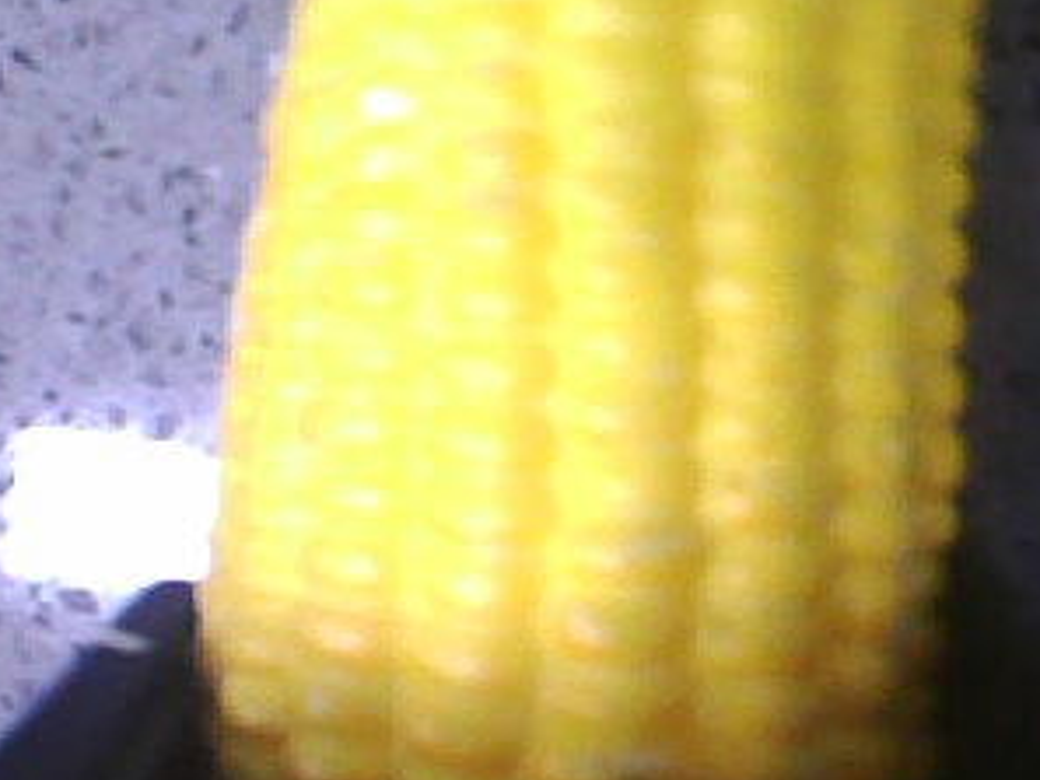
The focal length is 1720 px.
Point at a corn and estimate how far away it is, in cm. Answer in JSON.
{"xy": [597, 386], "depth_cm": 9.3}
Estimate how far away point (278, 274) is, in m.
0.105
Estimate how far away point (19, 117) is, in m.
0.152
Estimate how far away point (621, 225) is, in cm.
9.3
